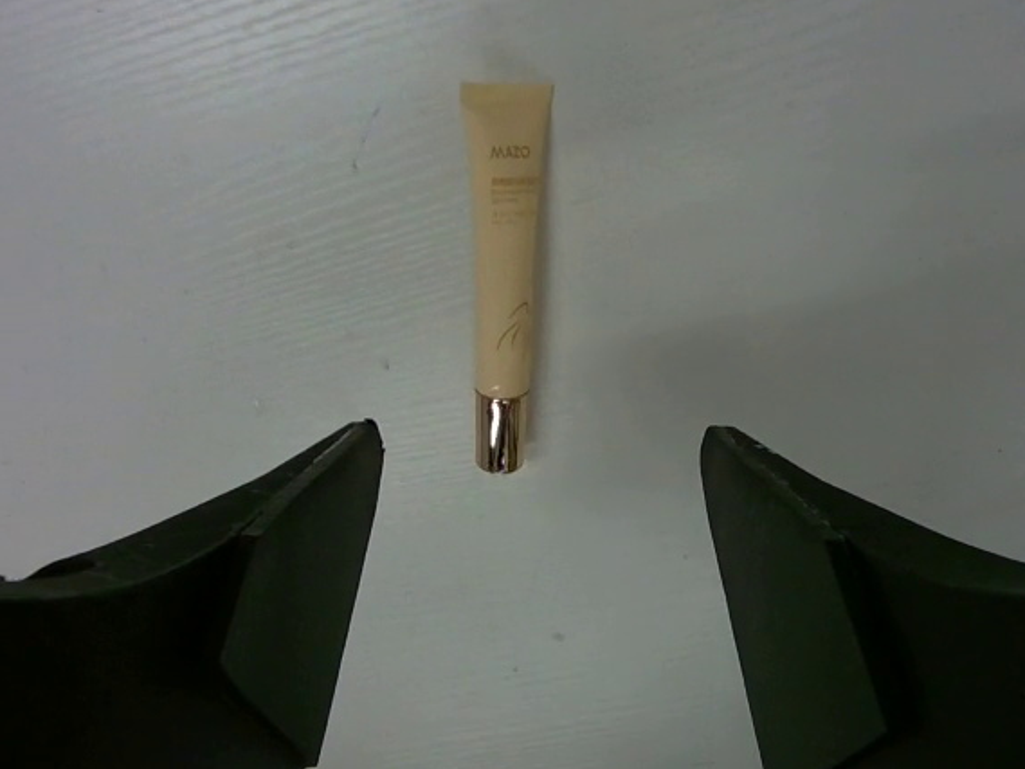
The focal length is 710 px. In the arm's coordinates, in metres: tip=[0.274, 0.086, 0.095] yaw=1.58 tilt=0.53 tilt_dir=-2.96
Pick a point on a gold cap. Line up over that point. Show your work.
Gold cap: at (501, 416)
Spot straight below the gripper: (569, 313)
Offset right in the image ≈ -0.021 m
Offset up in the image ≈ -0.032 m
Image right, in the arm's axes = (cos(yaw), sin(yaw)) = (cos(1.58), sin(1.58)) = (-0.009, 1.000)
Image up, in the arm's axes = (-sin(yaw), cos(yaw)) = (-1.000, -0.009)
Move = offset right · image right + offset up · image up = -0.021 · (-0.009, 1.000) + (-0.032) · (-1.000, -0.009) = (0.032, -0.021) m
Target = tip + move = (0.274, 0.086) + (0.032, -0.021) = (0.306, 0.065) m
Length of the move = √(0.032² + (-0.021)²) = 0.038 m
Lined up before the move (within 0.02 m)? 0.038 ≥ 0.02, so no
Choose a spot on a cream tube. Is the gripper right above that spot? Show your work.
Cream tube: at (505, 114)
Spot straight below the gripper: (569, 313)
Offset right in the image ≈ -0.017 m
Offset up in the image ≈ 0.063 m
Image right, in the arm's axes = (cos(yaw), sin(yaw)) = (cos(1.58), sin(1.58)) = (-0.009, 1.000)
Image up, in the arm's axes = (-sin(yaw), cos(yaw)) = (-1.000, -0.009)
Move = offset right · image right + offset up · image up = -0.017 · (-0.009, 1.000) + 0.063 · (-1.000, -0.009) = (-0.063, -0.018) m
Target = tip + move = (0.274, 0.086) + (-0.063, -0.018) = (0.211, 0.068) m
Length of the move = √((-0.063)² + (-0.018)²) = 0.066 m
Lined up (within 0.02 m)? 0.066 ≥ 0.02, so no
